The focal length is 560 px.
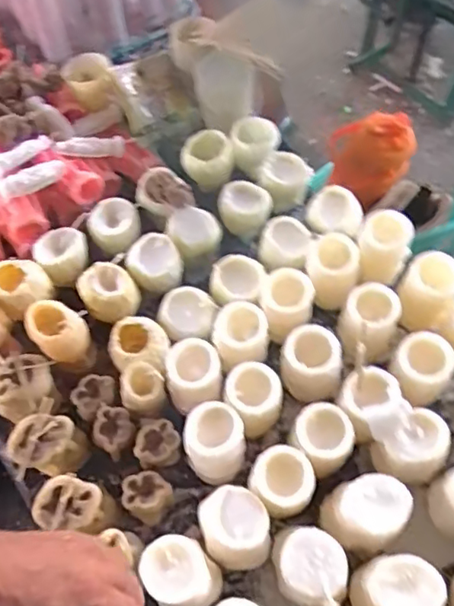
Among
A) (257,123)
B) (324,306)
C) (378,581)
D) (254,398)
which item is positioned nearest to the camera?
(378,581)

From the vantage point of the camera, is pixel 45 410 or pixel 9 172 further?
pixel 9 172

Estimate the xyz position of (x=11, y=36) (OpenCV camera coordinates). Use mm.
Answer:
(-386, -479, 1007)

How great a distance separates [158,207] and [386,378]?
0.384m

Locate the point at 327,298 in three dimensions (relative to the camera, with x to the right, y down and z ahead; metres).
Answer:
(0.131, -0.006, 0.733)

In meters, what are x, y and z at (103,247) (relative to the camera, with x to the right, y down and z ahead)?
(-0.176, -0.079, 0.796)

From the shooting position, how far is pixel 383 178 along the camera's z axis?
1057 mm

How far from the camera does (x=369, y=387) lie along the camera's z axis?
24.17 inches

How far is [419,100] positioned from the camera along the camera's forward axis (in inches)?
74.37

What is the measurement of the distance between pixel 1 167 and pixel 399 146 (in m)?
0.668

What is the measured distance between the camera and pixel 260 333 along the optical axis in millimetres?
661

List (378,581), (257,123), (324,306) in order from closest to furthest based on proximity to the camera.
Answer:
1. (378,581)
2. (324,306)
3. (257,123)

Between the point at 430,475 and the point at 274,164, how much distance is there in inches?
18.41

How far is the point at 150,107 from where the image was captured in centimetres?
90.6

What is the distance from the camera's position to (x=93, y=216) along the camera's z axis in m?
0.768

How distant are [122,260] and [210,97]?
31.0cm

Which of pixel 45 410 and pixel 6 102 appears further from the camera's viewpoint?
pixel 6 102

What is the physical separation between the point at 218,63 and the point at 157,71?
103 mm

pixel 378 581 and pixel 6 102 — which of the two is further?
pixel 6 102

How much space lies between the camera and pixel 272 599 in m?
0.611

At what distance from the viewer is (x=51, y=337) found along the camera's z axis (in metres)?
0.661

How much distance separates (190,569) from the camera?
53.2 cm

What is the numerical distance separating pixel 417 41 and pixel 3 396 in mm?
1954
